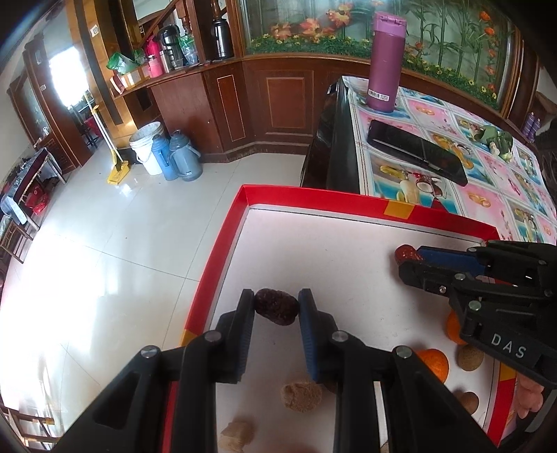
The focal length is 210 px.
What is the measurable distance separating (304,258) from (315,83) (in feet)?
4.061

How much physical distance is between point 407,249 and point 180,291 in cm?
104.1

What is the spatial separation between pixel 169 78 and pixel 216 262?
4.519 feet

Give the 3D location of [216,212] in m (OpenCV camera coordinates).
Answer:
(-0.345, -0.162, 1.222)

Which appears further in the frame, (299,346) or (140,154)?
(140,154)

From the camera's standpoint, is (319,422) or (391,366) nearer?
(391,366)

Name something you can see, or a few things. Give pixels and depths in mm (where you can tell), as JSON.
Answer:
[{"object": "purple bottle", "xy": [385, 63]}, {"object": "red-rimmed tray", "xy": [222, 244], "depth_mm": 153}, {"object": "fruit-print tablecloth", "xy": [487, 195]}, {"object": "dark wrinkled date", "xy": [277, 307], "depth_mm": 115}, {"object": "black phone", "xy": [418, 152], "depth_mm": 234}]

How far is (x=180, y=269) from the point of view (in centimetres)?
103.8

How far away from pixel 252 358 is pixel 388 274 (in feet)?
0.385

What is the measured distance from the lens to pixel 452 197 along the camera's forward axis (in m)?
0.205

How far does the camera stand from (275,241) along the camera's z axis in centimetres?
17.2

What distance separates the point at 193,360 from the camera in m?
0.063

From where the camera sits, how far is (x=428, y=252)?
5.01 inches

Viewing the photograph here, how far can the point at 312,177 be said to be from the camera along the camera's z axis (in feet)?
0.801

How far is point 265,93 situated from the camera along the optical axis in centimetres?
109.8

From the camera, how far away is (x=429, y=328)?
12.0 centimetres

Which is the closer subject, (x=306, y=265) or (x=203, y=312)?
(x=203, y=312)

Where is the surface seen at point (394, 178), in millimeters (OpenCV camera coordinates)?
(145, -75, 224)
